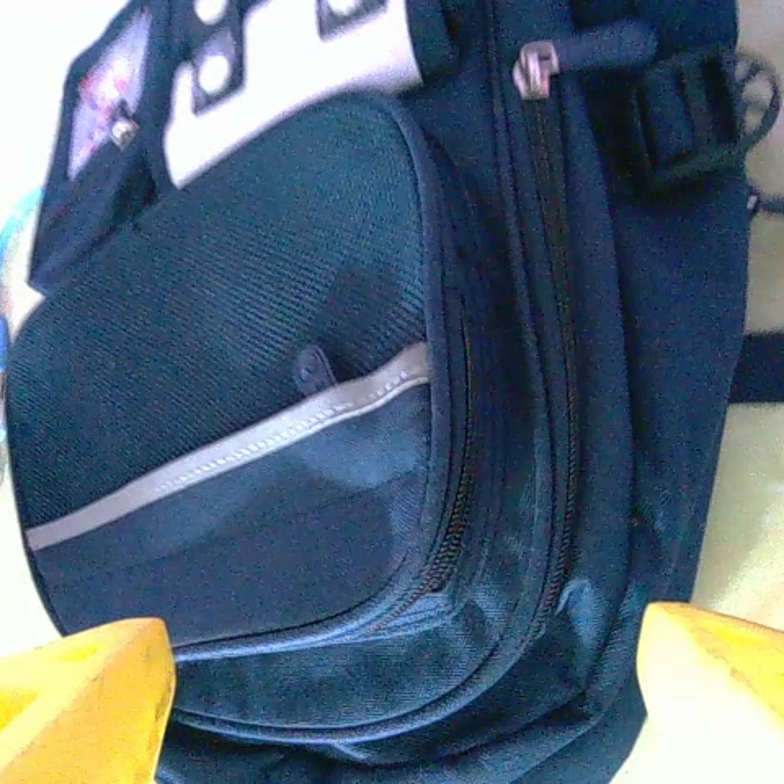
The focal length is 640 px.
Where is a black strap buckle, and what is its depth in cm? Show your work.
Location: (701, 106)
Edges: (681, 55), (719, 168)
Span in the image = sqrt((719 - 681)**2 + (168 - 55)**2) = 119 px
Actual span ~ 3.4 cm
Distance = focal length * actual span / span in the image = 640 * 3.4 / 119 = 18.3 cm
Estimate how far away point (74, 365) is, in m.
0.265
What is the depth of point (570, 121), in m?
0.176
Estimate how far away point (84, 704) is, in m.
0.070
